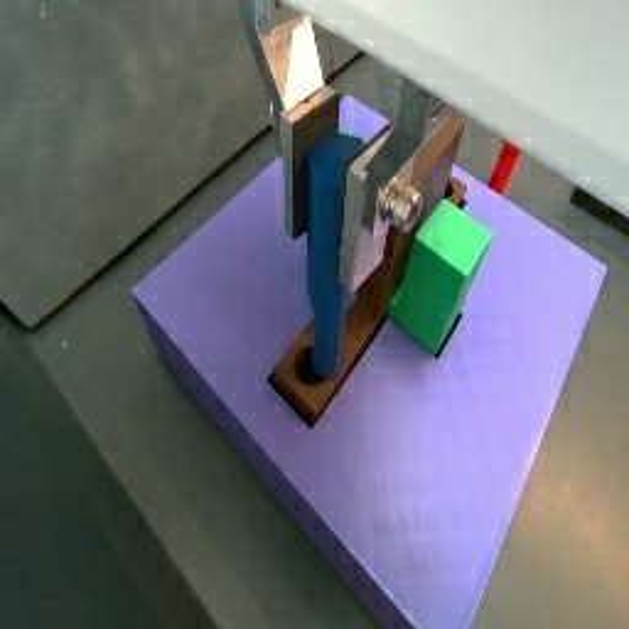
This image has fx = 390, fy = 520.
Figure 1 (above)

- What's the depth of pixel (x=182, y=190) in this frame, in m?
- The distance between the lens and pixel (x=182, y=190) is 0.353 metres.
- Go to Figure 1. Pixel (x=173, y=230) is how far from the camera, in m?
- Pixel (x=173, y=230) is at a depth of 0.345 metres.
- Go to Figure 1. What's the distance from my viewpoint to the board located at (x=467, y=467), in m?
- In camera coordinates, the board located at (x=467, y=467) has a depth of 0.199 metres.
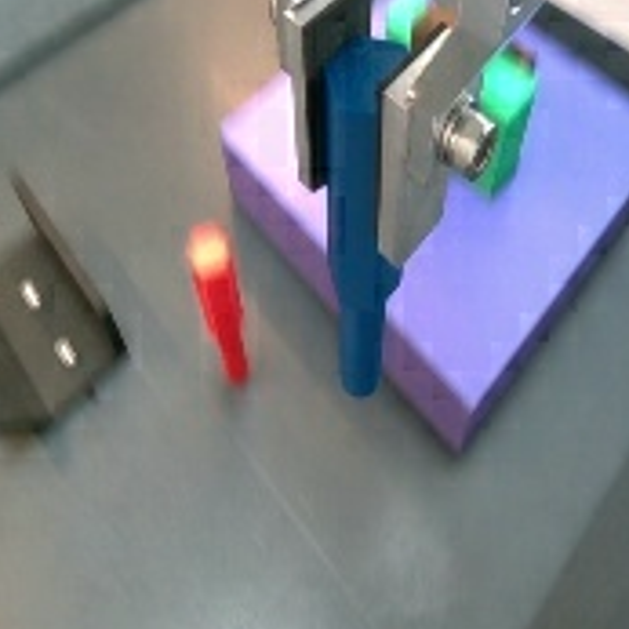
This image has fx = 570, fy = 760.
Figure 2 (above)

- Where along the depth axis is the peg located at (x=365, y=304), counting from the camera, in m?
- From where the picture was taken, the peg located at (x=365, y=304) is about 0.171 metres away.
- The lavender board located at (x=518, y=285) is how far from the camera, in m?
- The z-distance from the camera to the lavender board located at (x=518, y=285) is 0.345 metres.
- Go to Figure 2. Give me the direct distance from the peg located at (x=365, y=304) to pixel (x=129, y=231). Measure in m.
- Measured point to point, the peg located at (x=365, y=304) and pixel (x=129, y=231) are 0.320 metres apart.
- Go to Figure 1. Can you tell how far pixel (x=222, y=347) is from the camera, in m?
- The distance from the camera to pixel (x=222, y=347) comes out to 0.228 metres.
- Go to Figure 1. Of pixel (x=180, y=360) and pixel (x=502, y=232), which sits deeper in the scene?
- Out of pixel (x=180, y=360) and pixel (x=502, y=232), the one further from the camera is pixel (x=502, y=232).
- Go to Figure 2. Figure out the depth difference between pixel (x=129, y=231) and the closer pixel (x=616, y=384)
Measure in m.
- The depth gap between pixel (x=616, y=384) and the farther pixel (x=129, y=231) is 0.069 metres.
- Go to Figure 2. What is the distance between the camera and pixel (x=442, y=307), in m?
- The image puts pixel (x=442, y=307) at a depth of 0.341 metres.
